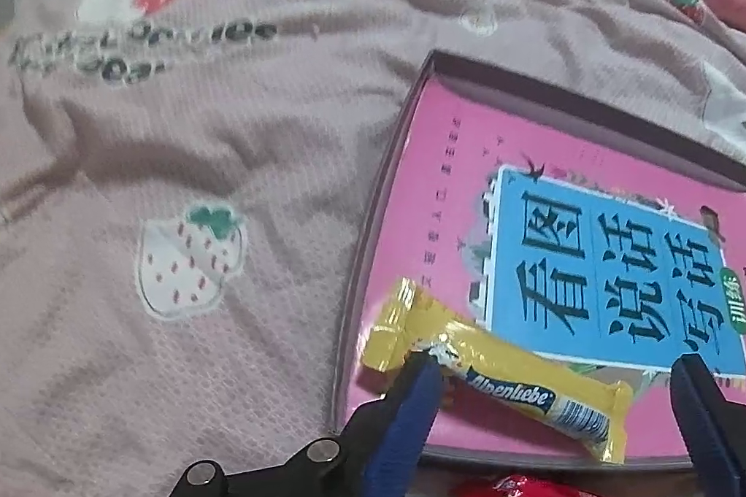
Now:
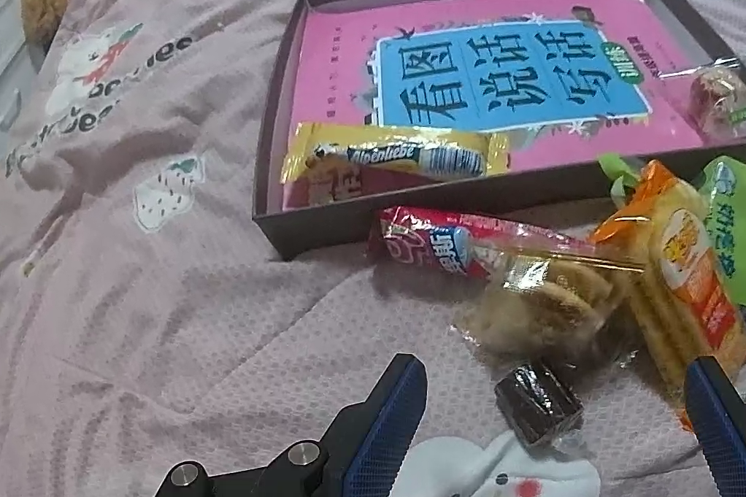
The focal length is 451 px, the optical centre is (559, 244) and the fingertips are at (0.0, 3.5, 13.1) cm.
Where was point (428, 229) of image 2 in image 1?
out of view
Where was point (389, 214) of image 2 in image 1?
[508, 485]
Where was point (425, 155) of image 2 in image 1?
[557, 409]
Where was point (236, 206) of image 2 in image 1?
[283, 348]
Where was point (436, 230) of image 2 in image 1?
out of view
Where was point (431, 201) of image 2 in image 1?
[554, 474]
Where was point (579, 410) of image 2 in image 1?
out of view
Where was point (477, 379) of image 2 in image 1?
out of view
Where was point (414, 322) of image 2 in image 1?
out of view
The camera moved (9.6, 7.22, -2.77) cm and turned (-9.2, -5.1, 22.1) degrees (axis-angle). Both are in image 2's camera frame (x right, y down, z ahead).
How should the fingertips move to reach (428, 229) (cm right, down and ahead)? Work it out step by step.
Same point in image 1: out of view, so can't triangulate
Depth by eye ≈ 18.2 cm
Right of the camera ≈ -5.5 cm
Down from the camera ≈ -0.6 cm
From the fingertips = (right, down, depth) - fingertips = (-5.5, -0.6, 18.2) - (0.0, 3.5, 13.1) = (-5.5, -4.1, 5.1) cm
Is that point where the fingertips would close? no
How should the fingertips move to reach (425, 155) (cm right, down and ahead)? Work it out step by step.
Same point in image 1: (557, 409)
Lens distortion: small
With the camera's turn undone = (557, 409) rotated by (9.2, 5.1, -22.1) degrees = (642, 315)
Parallax in x = 642 - 425 = 217 px
Pixels from centre = 642 - 559 = 83 px
Depth = (focal length * move right - pixels from centre * move ahead) / parallax = (451 * 9.6 - 83 * (-2.77)) / 217 = (4329.6 - (-229.91)) / 217 = 4559.51 / 217 = 21.0 cm
Right of the camera ≈ -6.5 cm
Down from the camera ≈ -4.3 cm
From the fingertips = (right, down, depth) - fingertips = (-6.5, -4.3, 21.0) - (0.0, 3.5, 13.1) = (-6.5, -7.8, 7.9) cm
Is that point where the fingertips would close? no
